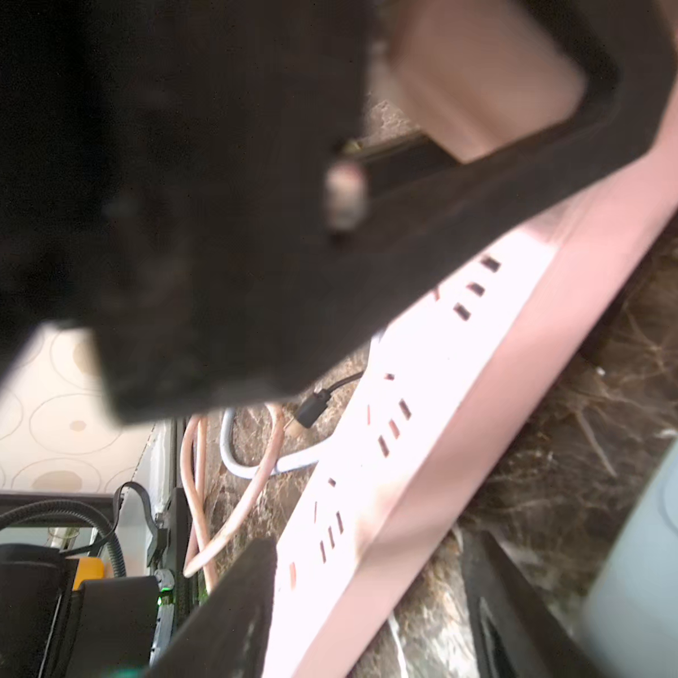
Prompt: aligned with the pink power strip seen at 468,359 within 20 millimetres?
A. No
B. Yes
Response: A

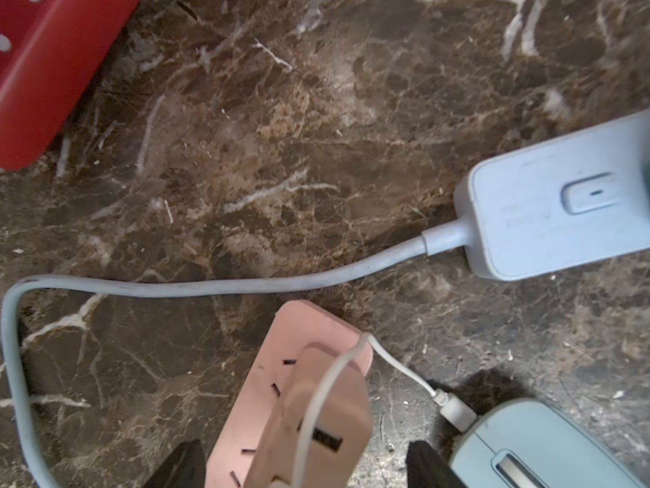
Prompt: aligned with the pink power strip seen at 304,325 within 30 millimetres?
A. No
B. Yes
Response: B

